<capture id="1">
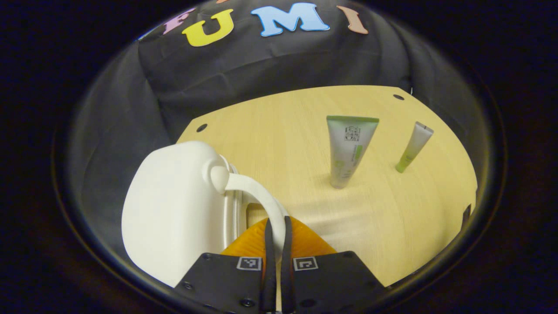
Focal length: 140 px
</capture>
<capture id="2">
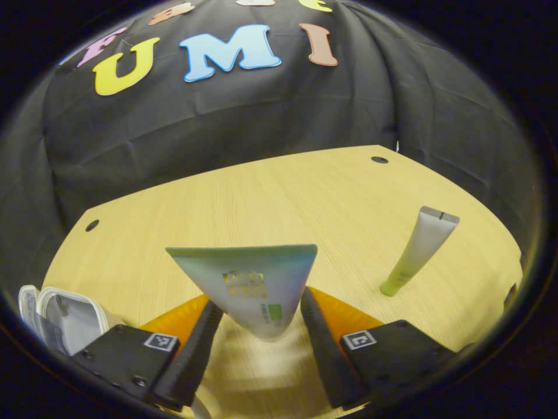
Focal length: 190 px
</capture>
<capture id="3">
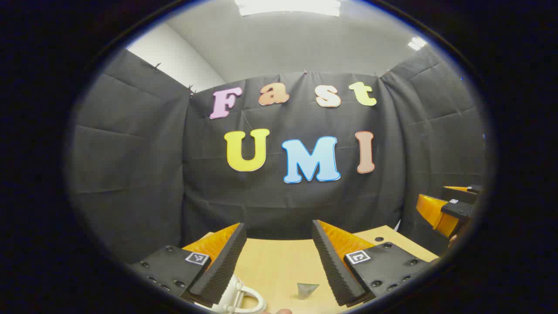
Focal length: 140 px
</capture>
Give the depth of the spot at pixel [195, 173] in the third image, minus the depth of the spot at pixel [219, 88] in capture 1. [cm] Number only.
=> 31.1
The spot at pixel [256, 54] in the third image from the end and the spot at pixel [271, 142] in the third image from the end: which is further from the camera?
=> spot at pixel [256, 54] in the third image from the end
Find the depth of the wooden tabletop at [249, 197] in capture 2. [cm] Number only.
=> 37.0
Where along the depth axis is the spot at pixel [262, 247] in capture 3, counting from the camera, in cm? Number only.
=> 64.5
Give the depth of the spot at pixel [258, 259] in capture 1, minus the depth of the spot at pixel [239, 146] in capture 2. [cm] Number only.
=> -63.9
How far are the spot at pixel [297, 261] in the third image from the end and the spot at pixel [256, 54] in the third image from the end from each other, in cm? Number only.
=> 91.6
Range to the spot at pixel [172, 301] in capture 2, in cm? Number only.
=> 17.2
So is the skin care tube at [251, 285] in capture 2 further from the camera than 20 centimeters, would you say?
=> No
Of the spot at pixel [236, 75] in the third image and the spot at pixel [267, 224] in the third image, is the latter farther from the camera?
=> No
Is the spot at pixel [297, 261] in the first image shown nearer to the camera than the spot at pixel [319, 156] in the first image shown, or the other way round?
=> spot at pixel [297, 261] in the first image shown
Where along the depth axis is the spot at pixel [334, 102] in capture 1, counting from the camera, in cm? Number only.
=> 45.0
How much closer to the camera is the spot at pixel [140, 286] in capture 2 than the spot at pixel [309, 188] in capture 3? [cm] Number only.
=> 76.0
